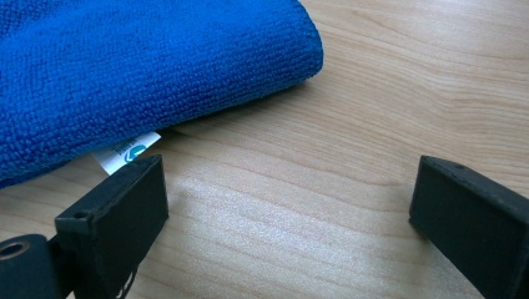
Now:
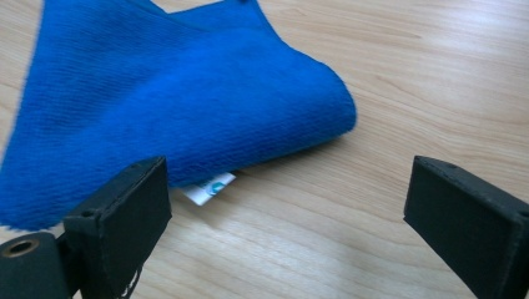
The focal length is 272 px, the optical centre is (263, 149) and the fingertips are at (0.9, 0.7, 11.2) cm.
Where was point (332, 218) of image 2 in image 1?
[294, 184]
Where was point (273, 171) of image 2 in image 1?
[221, 129]
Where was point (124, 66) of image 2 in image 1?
out of view
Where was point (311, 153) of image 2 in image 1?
[267, 106]
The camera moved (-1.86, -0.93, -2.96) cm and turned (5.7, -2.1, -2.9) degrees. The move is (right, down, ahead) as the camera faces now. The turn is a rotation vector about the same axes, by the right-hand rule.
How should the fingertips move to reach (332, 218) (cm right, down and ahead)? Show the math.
In image 1: (294, 184)
Lens distortion: small
With the camera's turn undone = (294, 184) rotated by (-5.7, 2.1, 2.9) degrees = (302, 214)
Parallax in x = 302 - 332 = -30 px
Pixels from centre = 302 - 263 = 39 px
Depth = (focal length * move right - pixels from centre * move ahead) / parallax = (272 * (-1.86) - 39 * (-2.96)) / (-30) = (-505.92 - (-115.44)) / (-30) = -390.48 / (-30) = 13.0 cm
Right of the camera = (x - centre x) * depth / focal length = (332 - 263) * 13.0 / 272 = 3.3 cm
Down from the camera = (y - centre y) * depth / focal length = (218 - 149) * 13.0 / 272 = 3.3 cm
Offset = (right, down, depth) - fingertips = (3.3, 3.3, 13.0) - (0.9, 0.7, 11.2) = (2.4, 2.6, 1.8) cm
Between the fingers? no
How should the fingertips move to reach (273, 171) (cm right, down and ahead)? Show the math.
In image 1: (221, 129)
Lens distortion: small
With the camera's turn undone = (221, 129) rotated by (-5.7, 2.1, 2.9) degrees = (232, 154)
Parallax in x = 232 - 273 = -41 px
Pixels from centre = 232 - 263 = -31 px
Depth = (focal length * move right - pixels from centre * move ahead) / parallax = (272 * (-1.86) - (-31) * (-2.96)) / (-41) = (-505.92 - 91.76) / (-41) = -597.68 / (-41) = 14.6 cm
Right of the camera = (x - centre x) * depth / focal length = (273 - 263) * 14.6 / 272 = 0.5 cm
Down from the camera = (y - centre y) * depth / focal length = (171 - 149) * 14.6 / 272 = 1.2 cm
Offset = (right, down, depth) - fingertips = (0.5, 1.2, 14.6) - (0.9, 0.7, 11.2) = (-0.4, 0.5, 3.4) cm
Between the fingers? no
